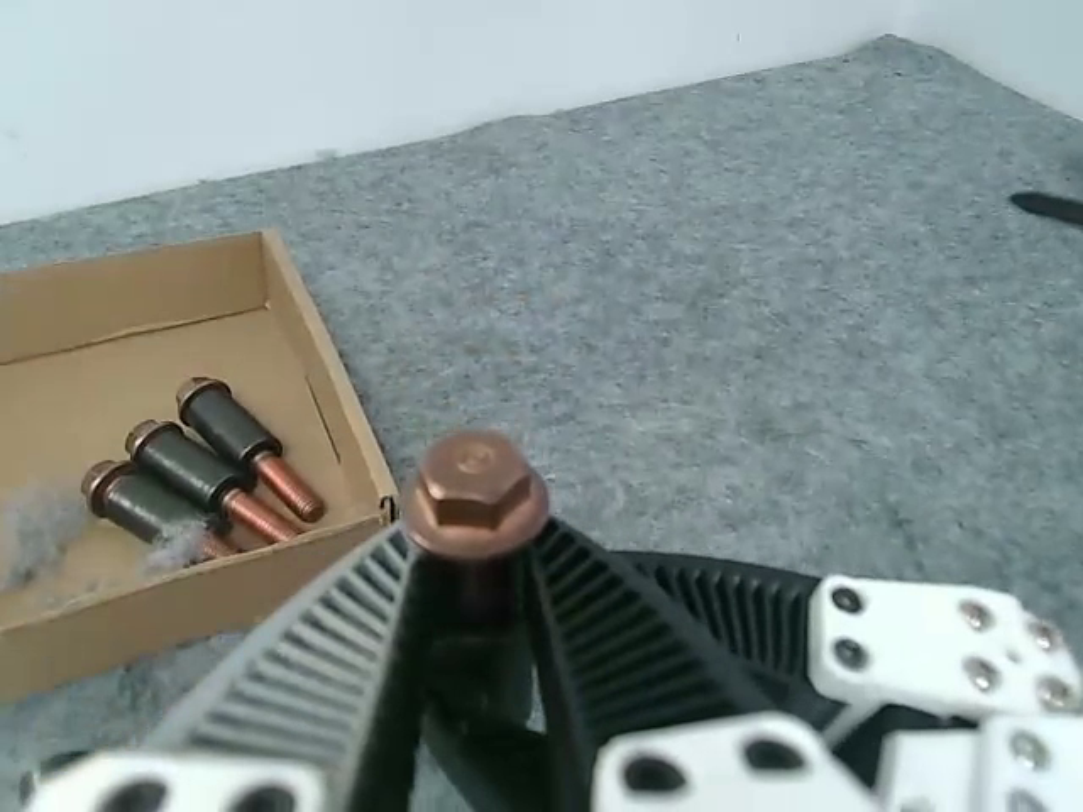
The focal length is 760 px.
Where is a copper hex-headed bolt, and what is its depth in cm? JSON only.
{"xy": [478, 491], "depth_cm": 11.2}
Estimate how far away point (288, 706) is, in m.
0.08
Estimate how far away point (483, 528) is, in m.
0.12
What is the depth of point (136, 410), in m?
0.38
